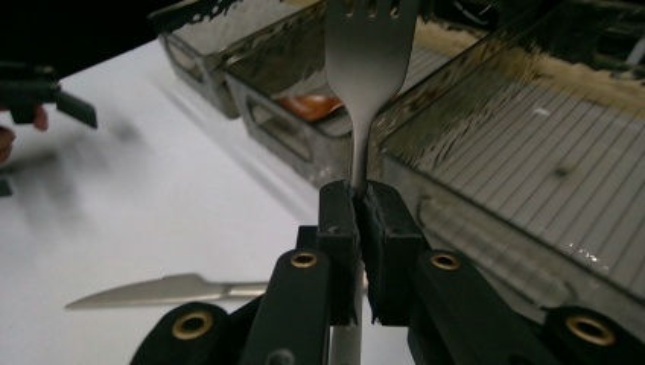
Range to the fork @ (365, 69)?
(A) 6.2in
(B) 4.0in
(B) 4.0in
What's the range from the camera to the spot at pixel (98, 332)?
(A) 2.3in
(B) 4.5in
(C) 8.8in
(C) 8.8in
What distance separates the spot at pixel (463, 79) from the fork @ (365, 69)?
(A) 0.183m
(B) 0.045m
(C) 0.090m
(A) 0.183m
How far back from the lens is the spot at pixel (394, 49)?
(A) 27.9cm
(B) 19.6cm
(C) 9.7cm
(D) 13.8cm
(C) 9.7cm
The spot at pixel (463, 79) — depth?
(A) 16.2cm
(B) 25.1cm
(B) 25.1cm
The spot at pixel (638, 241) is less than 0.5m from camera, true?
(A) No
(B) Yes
(B) Yes
